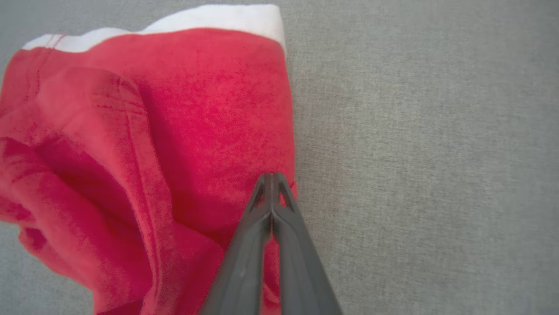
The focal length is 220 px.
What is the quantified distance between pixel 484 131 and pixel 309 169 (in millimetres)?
108

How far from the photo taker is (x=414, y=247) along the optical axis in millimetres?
121

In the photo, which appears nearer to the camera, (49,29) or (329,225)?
(329,225)

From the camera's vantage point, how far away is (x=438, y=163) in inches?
4.97

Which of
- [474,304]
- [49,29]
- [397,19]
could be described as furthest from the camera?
[49,29]

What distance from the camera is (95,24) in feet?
0.691

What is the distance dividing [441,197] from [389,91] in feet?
0.241

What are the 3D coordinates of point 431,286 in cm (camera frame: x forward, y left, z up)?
(11.7, -8.5, -6.3)

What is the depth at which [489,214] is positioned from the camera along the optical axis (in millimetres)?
117

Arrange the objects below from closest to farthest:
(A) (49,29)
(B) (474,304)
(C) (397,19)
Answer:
(B) (474,304) < (C) (397,19) < (A) (49,29)

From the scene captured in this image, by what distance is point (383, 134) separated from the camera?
13.5 cm

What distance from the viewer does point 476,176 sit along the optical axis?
12.1cm

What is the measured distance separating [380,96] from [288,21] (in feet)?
0.308

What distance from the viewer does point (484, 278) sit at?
112mm

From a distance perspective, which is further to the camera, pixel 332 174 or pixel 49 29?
pixel 49 29

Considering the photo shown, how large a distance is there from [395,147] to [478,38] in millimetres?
99

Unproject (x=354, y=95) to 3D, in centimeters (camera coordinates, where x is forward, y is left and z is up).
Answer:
(14.3, -5.0, 5.3)

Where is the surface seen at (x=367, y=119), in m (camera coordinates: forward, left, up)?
(0.138, -0.056, 0.035)

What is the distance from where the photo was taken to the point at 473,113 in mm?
128

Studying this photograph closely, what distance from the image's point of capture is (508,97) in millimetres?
127

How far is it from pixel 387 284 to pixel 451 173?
0.074 meters

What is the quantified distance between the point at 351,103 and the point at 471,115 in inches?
2.86
